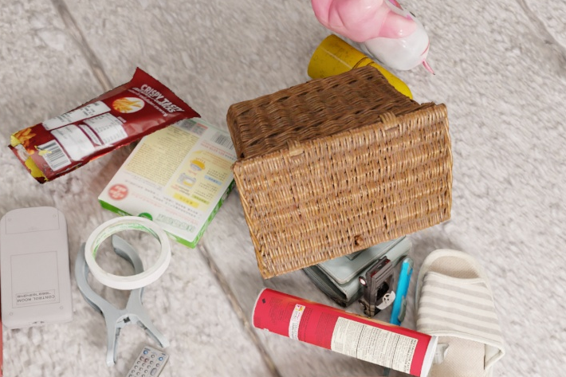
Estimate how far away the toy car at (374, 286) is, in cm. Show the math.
Opposite edges: (391, 259), (364, 314)
Physical size ≈ 7.4 cm
Apparent size = √((391 - 364)² + (314 - 259)²) = 61 px
Focal length ≈ 730 px
Distance = focal length · physical size / apparent size = 730 · 7.4 / 61 = 88.6 cm
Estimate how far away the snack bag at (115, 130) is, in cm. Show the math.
Opposite edges: (17, 158), (172, 91)
Physical size ≈ 21.3 cm
Apparent size = √((172 - 17)² + (158 - 91)²) = 169 px
Distance = focal length · physical size / apparent size = 730 · 21.3 / 169 = 92.0 cm
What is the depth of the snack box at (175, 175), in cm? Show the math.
Opposite edges: (208, 122), (148, 218)
Physical size ≈ 14.6 cm
Apparent size = √((208 - 148)² + (218 - 122)²) = 113 px
Distance = focal length · physical size / apparent size = 730 · 14.6 / 113 = 94.3 cm
